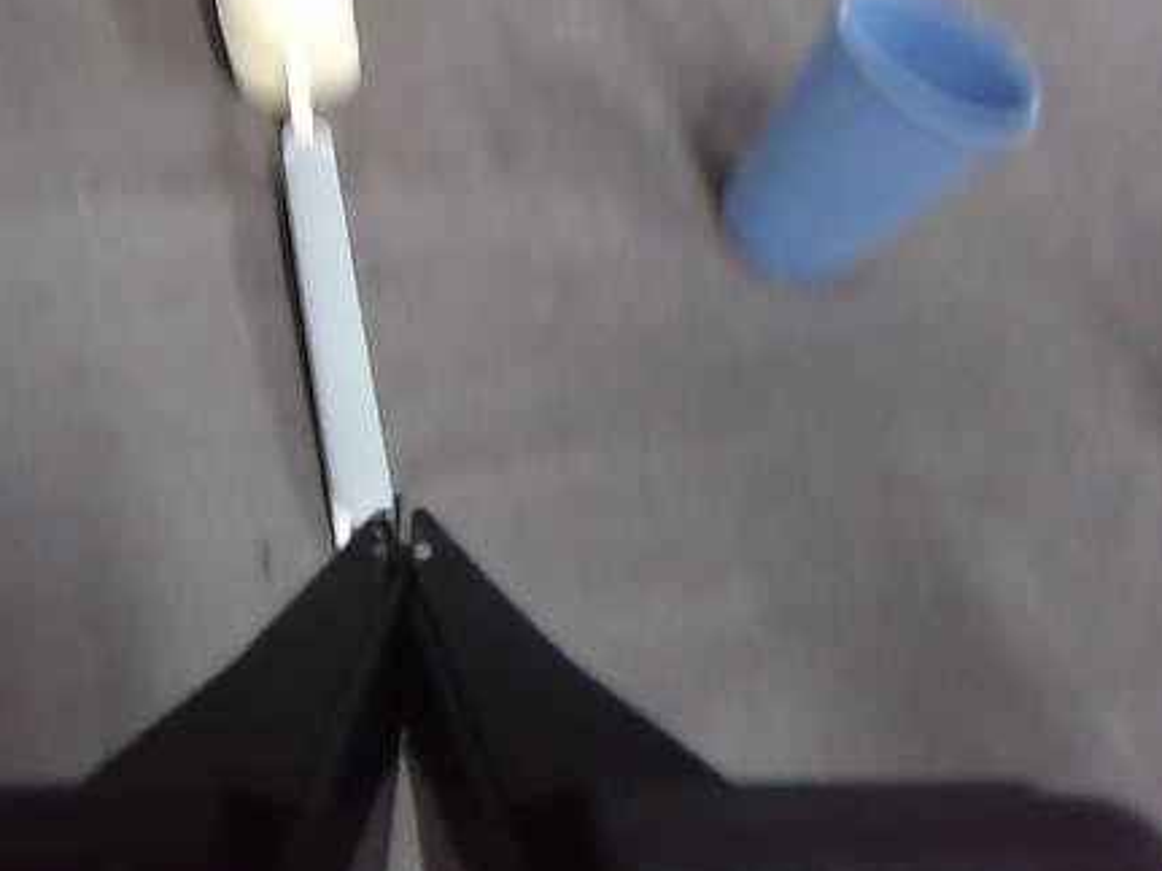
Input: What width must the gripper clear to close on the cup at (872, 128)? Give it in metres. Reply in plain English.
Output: Side to side, the width of the cup at (872, 128) is about 0.069 m.
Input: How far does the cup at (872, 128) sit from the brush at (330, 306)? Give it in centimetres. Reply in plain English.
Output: The real-world distance between the brush at (330, 306) and the cup at (872, 128) is approximately 20.9 cm.
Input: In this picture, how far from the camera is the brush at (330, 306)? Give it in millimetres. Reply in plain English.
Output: The distance from the camera to the brush at (330, 306) is 395 mm.
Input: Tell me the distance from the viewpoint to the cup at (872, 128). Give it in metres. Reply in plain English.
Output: The z-distance from the camera to the cup at (872, 128) is 0.444 m.
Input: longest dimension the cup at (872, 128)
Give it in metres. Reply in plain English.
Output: The span of the cup at (872, 128) along its longest direction is 0.122 m.
